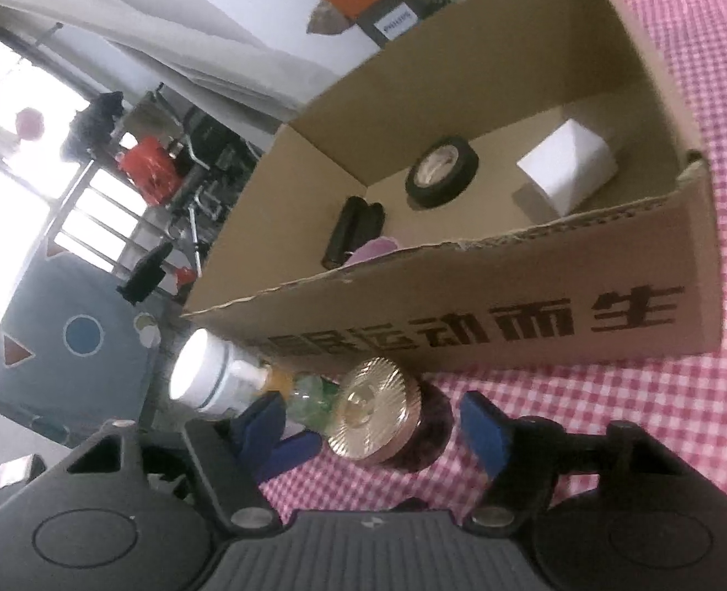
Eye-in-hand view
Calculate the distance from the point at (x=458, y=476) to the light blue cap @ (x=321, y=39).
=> I don't see any light blue cap in this image.
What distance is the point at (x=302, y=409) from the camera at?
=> About 222 mm.
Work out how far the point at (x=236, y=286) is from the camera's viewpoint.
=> About 311 mm.
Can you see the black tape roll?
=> Yes.
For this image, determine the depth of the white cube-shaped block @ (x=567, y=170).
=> About 196 mm.
